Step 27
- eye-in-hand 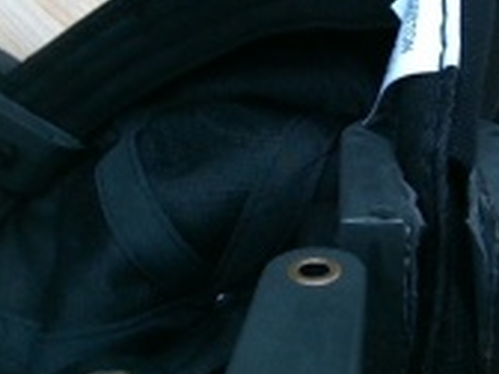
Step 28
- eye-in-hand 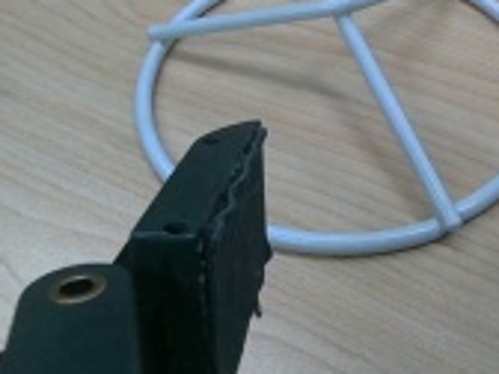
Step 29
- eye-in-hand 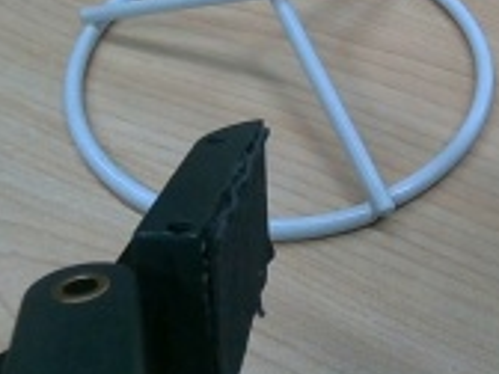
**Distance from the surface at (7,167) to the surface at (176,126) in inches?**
About 1.9 inches

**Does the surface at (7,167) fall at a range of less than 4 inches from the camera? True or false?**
False

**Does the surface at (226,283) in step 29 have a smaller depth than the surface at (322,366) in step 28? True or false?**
True

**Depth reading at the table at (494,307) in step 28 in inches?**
About 6.2 inches

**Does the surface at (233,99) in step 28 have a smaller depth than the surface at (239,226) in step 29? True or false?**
False

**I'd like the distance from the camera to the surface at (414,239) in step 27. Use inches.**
About 3.2 inches

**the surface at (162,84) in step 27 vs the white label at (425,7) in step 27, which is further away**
The surface at (162,84) in step 27

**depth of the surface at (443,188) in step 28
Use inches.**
About 6.7 inches

